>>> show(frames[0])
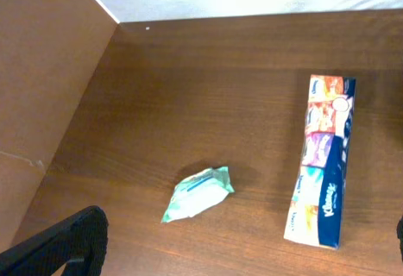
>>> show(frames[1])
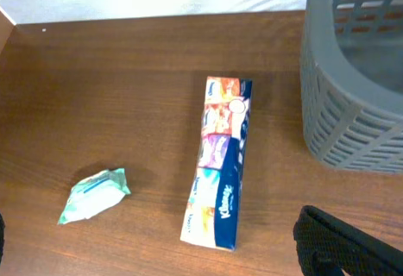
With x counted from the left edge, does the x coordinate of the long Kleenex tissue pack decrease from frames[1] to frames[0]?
No.
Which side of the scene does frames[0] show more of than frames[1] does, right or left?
Left.
